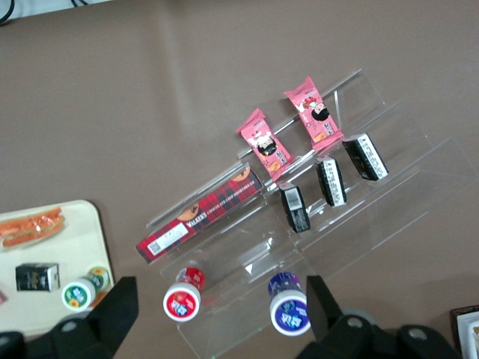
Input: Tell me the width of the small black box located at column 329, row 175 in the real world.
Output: 0.031 m.
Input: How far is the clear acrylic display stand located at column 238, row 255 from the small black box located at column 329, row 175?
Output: 0.266 m.
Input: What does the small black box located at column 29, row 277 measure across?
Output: 0.055 m.
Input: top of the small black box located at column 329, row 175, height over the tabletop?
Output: 0.144 m.
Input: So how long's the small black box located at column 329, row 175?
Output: 0.078 m.
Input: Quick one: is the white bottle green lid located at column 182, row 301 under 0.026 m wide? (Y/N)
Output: N.
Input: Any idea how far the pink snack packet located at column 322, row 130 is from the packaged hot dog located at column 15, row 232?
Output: 0.587 m.
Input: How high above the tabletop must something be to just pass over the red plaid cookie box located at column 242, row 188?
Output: 0.113 m.
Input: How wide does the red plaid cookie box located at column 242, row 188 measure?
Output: 0.040 m.
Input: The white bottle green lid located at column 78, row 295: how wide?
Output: 0.059 m.
